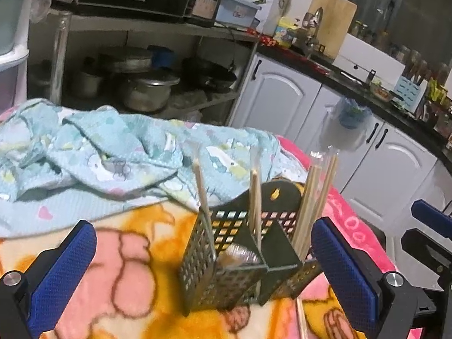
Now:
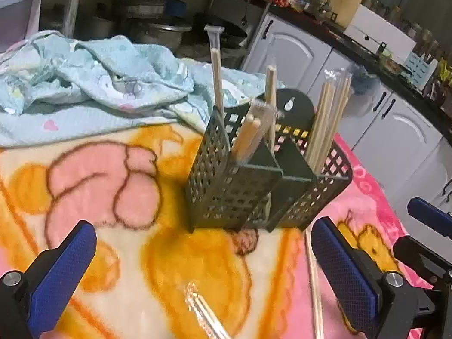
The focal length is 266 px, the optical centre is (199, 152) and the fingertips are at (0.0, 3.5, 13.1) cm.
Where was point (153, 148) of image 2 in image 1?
[145, 232]
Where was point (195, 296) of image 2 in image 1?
out of view
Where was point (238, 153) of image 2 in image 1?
[223, 262]
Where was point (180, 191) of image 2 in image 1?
[174, 276]
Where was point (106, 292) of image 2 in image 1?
out of view
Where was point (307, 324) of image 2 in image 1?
out of view
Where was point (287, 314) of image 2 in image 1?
out of view
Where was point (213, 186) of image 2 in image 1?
[203, 282]
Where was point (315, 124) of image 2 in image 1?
[302, 206]
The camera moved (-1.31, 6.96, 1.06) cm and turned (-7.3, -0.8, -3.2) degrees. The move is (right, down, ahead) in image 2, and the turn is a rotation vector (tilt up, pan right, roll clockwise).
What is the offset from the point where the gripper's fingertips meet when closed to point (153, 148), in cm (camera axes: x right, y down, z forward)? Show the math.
In image 1: (145, 232)
Lens distortion: too large to triangulate
Estimated depth ≈ 36.6 cm
Right of the camera = (x - centre x) × depth / focal length = (153 - 199) × 36.6 / 266 = -6.3 cm
Down from the camera = (y - centre y) × depth / focal length = (148 - 152) × 36.6 / 266 = -0.6 cm
Offset = (right, down, depth) - fingertips = (-6.3, -0.6, 36.6) - (0.0, 3.5, 13.1) = (-6.3, -4.1, 23.5) cm
Between the fingers? no
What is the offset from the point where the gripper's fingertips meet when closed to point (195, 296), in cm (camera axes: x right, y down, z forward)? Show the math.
In image 1: out of view, so can't triangulate
Estimated depth ≈ 23.2 cm
Right of the camera ≈ -0.4 cm
Down from the camera ≈ 14.0 cm
Offset = (right, down, depth) - fingertips = (-0.4, 14.0, 23.2) - (0.0, 3.5, 13.1) = (-0.4, 10.5, 10.1) cm
Between the fingers? no
